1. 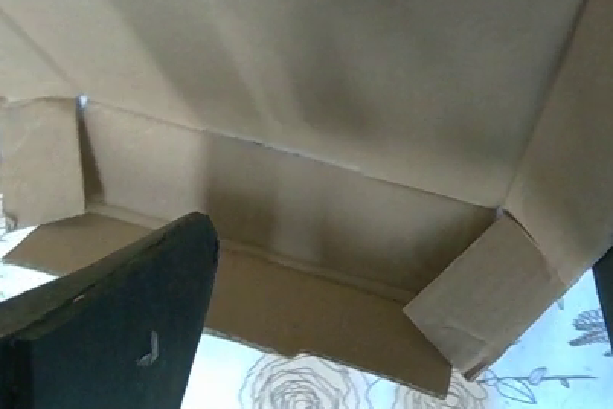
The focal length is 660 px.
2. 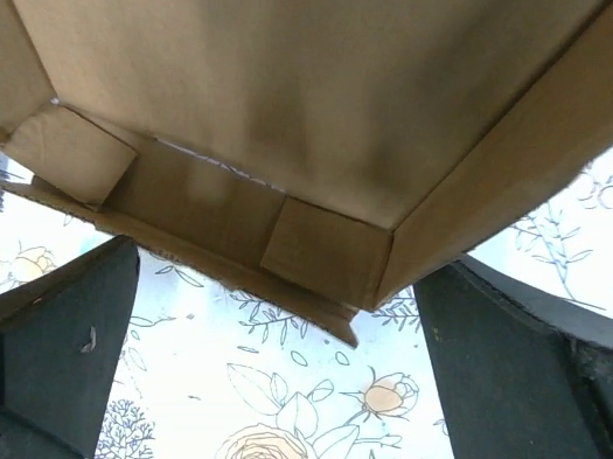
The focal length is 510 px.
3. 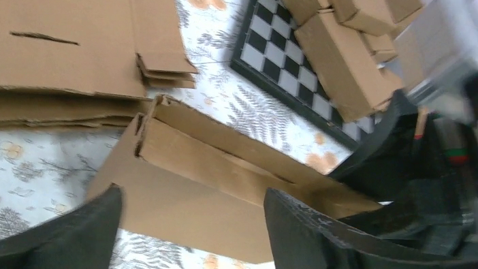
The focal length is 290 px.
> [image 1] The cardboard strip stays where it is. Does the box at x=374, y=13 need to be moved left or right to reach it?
left
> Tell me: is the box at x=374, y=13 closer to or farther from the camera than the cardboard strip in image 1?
closer
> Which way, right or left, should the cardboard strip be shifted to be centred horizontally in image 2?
right
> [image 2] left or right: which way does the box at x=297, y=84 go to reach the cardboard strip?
left
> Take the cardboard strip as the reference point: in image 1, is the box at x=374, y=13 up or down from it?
up
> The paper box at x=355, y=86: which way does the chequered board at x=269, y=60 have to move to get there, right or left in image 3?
right
